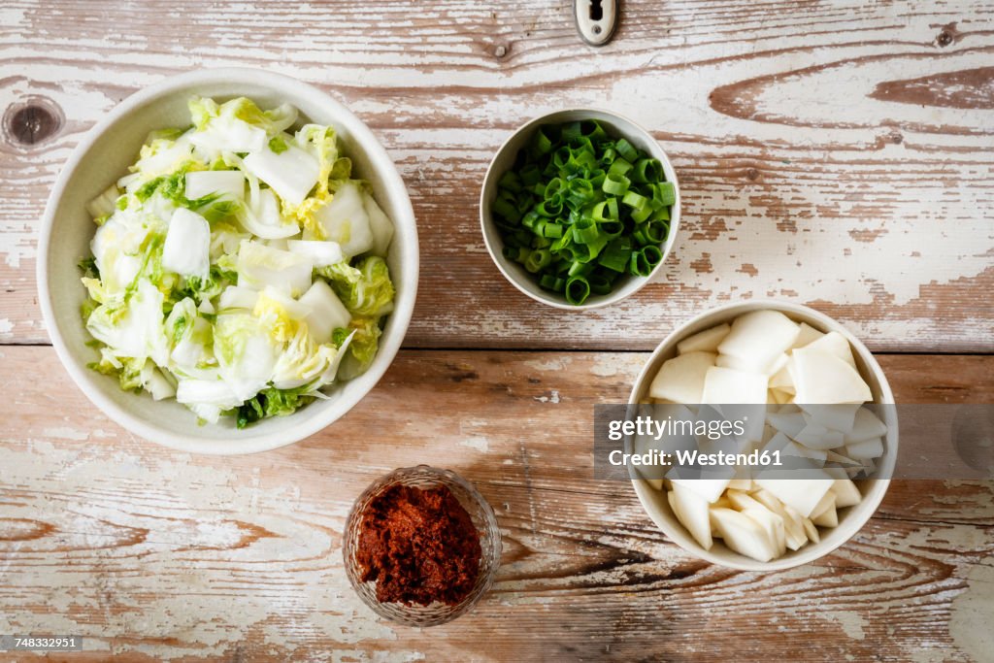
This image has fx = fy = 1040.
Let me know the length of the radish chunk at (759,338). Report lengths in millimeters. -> 52 millimeters
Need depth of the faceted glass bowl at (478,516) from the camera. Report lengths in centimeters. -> 69.9 centimeters
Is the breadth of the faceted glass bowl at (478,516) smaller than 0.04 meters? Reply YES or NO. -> NO
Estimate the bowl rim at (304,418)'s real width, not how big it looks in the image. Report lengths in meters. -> 0.231 meters
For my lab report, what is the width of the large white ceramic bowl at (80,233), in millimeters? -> 232 millimeters
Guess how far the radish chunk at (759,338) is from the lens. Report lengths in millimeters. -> 655 millimeters
